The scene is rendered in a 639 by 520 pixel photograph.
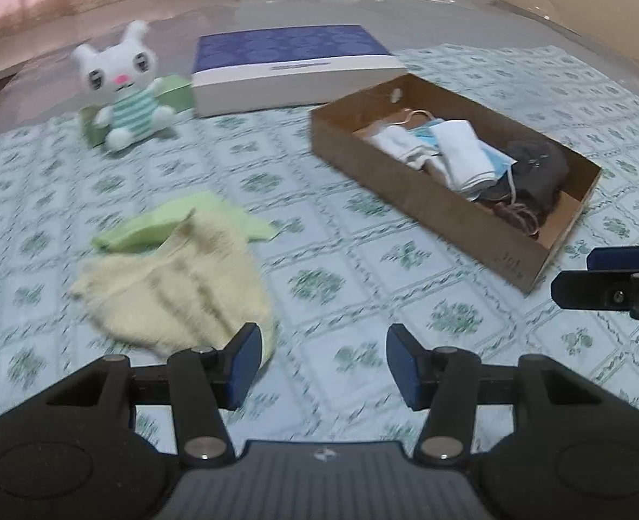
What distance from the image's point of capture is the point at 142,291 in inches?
13.55

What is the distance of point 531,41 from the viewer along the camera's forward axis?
1.010m

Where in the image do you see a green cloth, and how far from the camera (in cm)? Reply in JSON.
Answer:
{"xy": [156, 226], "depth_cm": 39.5}

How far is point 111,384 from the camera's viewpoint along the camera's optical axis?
81 mm

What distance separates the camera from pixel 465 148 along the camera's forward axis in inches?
18.77

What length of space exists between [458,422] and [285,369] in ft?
0.876

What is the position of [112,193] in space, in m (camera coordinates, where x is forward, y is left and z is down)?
(0.471, 0.269, -0.083)

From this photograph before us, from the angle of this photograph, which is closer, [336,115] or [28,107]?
[336,115]

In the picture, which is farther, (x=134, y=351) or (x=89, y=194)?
(x=89, y=194)

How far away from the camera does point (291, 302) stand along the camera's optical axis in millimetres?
370

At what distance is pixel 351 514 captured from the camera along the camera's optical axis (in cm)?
4.8

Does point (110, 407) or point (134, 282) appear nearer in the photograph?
point (110, 407)

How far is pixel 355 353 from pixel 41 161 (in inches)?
22.28

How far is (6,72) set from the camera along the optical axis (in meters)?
0.978

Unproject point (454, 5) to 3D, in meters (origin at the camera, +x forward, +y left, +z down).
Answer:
(1.243, -0.513, -0.952)

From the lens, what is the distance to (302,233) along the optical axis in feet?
1.414

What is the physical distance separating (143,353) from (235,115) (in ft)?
1.395

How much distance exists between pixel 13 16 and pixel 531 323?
7.734 ft
